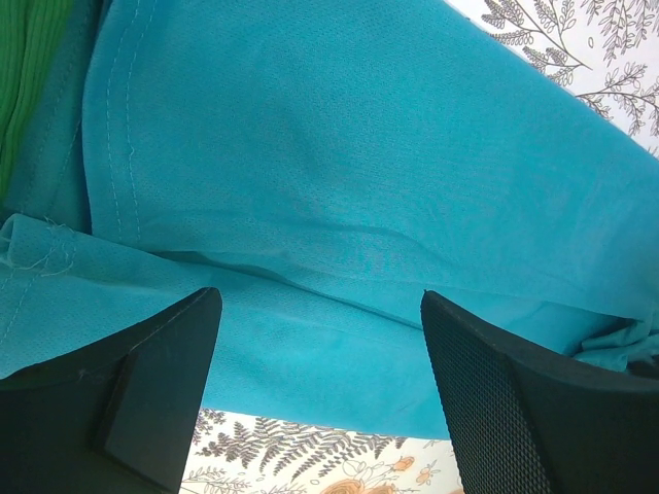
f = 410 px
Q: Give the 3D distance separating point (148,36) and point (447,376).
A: About 140 mm.
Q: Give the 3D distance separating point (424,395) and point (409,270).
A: About 114 mm.
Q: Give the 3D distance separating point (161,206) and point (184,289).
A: About 37 mm.
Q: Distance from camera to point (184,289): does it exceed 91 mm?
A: Yep.
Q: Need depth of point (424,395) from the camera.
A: About 278 mm.
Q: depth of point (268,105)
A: About 157 mm.
